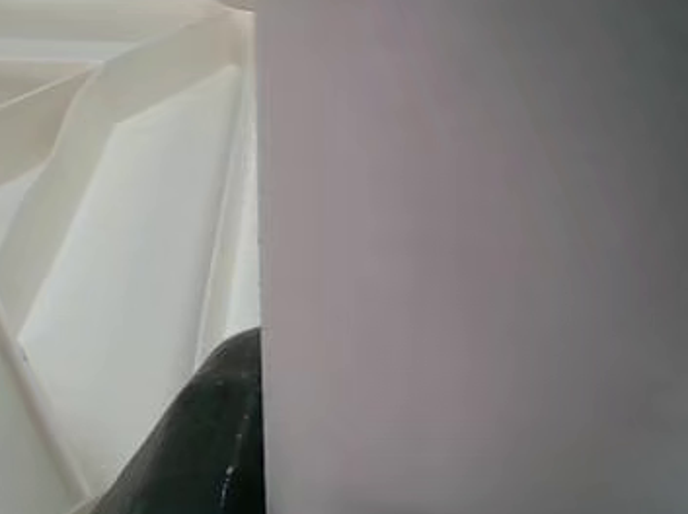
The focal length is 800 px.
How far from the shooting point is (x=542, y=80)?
4.6 cm

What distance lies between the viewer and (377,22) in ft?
0.161

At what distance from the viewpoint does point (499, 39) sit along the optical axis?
1.79 inches

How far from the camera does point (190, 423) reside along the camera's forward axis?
0.066 metres

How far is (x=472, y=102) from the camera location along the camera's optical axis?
0.048 meters

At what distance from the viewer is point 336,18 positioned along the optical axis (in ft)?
0.166

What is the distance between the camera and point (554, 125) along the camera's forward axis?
0.046 meters

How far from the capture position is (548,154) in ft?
0.155

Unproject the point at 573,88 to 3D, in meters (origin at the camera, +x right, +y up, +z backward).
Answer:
(0.013, 0.010, -0.045)

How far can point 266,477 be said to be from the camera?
6.1cm
